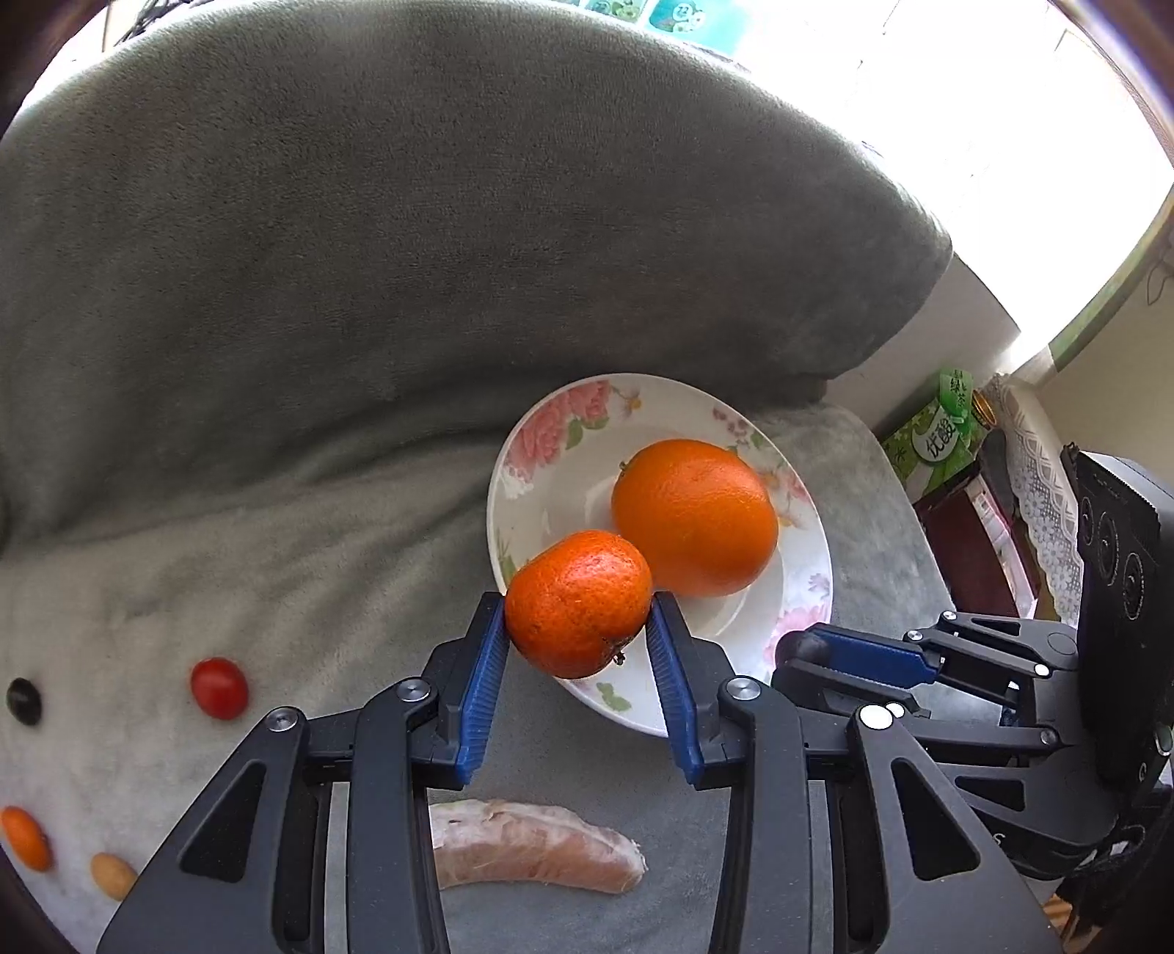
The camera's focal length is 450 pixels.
If an outpainting tool extended the scene outward past the peeled pomelo segment, away from the cherry tomato at (219, 688), which border would grow, left or right? Format: JSON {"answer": "right"}
Seen from behind a backlit sign showing this photo, does the cherry tomato at (219, 688) appear to the left or right of the peeled pomelo segment? Format: JSON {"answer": "right"}
Turn the image a quarter turn counterclockwise. Which of the peeled pomelo segment or the small tangerine at (578, 602) would then be further left? Format: JSON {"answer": "the small tangerine"}
